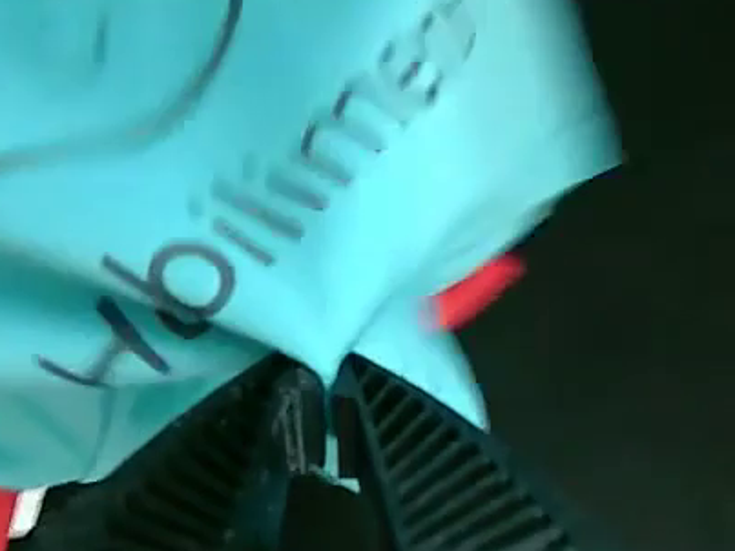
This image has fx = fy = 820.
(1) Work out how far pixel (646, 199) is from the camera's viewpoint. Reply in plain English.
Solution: The z-distance from the camera to pixel (646, 199) is 237 mm.
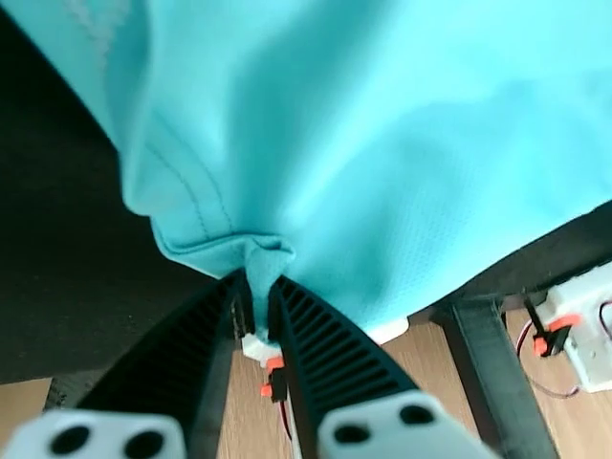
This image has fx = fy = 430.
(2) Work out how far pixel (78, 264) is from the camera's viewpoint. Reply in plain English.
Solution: The z-distance from the camera to pixel (78, 264) is 157 mm.
